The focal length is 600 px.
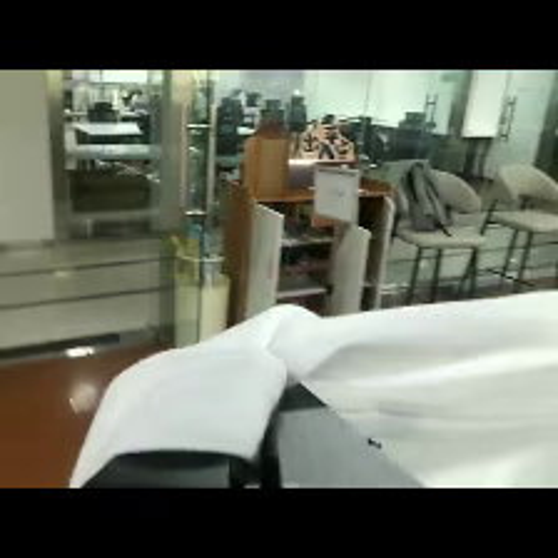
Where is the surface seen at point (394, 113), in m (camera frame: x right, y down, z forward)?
(0.713, -0.928, 3.161)

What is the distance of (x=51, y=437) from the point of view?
1812 millimetres

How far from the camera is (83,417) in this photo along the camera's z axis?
1924 mm

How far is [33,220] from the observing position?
2.131 m

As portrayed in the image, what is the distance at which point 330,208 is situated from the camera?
2577mm

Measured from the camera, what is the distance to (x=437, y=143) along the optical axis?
3.366m

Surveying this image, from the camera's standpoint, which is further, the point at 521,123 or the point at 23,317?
the point at 521,123

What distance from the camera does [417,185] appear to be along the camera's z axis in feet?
10.170

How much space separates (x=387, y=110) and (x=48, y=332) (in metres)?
2.014

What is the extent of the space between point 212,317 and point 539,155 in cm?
255.3

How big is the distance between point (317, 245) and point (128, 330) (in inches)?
36.90

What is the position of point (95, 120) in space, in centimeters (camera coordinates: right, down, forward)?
(-61.9, -63.5, 225.8)

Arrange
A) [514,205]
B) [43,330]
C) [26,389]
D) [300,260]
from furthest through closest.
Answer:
1. [514,205]
2. [300,260]
3. [43,330]
4. [26,389]

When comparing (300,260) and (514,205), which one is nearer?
(300,260)

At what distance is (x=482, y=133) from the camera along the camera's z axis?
3519 mm

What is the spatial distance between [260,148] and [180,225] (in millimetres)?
494

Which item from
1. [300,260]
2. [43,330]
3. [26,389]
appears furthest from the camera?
[300,260]

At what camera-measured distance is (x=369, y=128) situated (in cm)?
308.7

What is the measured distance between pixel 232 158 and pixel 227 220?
305 millimetres

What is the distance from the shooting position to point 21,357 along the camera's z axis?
7.377 feet

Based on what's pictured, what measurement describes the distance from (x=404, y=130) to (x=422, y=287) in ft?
2.836

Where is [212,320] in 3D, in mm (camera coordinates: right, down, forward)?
(-198, 133, 2531)
